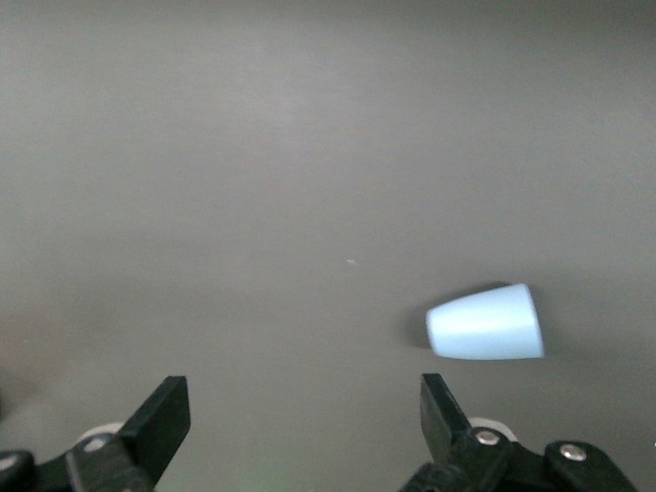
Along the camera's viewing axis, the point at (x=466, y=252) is 45.6 centimetres out.
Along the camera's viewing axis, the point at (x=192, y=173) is 51.2 centimetres out.
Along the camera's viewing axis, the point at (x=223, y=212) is 51.4 centimetres out.
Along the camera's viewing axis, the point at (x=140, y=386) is 60.3 centimetres out.
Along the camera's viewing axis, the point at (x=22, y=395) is 66.4 centimetres out.
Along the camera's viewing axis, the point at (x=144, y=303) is 57.0 centimetres out.
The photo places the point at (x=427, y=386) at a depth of 14.0 centimetres.
